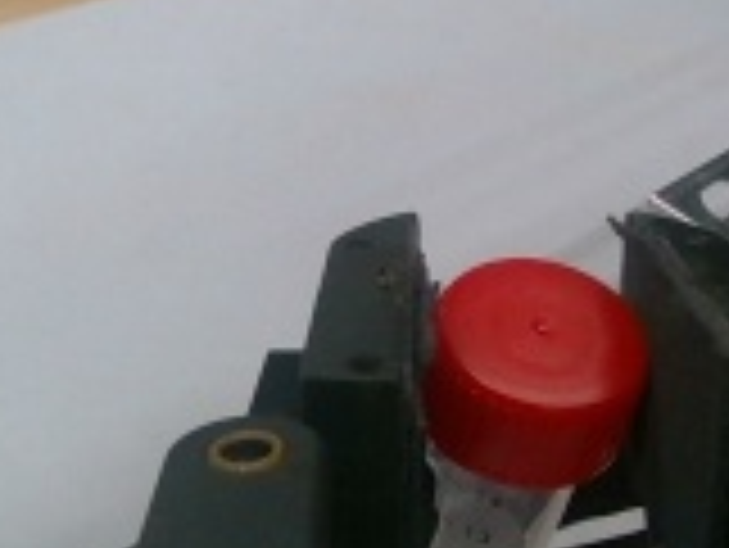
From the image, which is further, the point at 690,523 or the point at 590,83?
the point at 590,83

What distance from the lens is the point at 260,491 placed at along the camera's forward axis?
68mm

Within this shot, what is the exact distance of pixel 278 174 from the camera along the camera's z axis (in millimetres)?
362

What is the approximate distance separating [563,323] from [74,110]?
316 millimetres

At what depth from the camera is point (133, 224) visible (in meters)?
0.334

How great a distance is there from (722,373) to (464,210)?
28.0 centimetres

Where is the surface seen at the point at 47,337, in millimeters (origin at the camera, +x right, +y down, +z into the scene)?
(-92, 19, 293)

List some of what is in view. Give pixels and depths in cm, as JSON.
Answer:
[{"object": "red cap", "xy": [536, 369], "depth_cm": 9.4}]

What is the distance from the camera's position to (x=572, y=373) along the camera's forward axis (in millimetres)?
95

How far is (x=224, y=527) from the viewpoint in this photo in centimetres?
6.4

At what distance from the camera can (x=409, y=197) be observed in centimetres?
35.7

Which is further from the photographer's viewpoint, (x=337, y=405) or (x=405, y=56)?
(x=405, y=56)

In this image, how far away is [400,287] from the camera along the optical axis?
0.305ft

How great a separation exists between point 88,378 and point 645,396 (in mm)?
216

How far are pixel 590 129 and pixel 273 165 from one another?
0.133 metres

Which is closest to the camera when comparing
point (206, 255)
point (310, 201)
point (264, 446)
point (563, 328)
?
point (264, 446)

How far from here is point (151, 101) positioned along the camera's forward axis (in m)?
0.390

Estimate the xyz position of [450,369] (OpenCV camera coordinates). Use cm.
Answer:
(0.9, 0.9, 9.6)
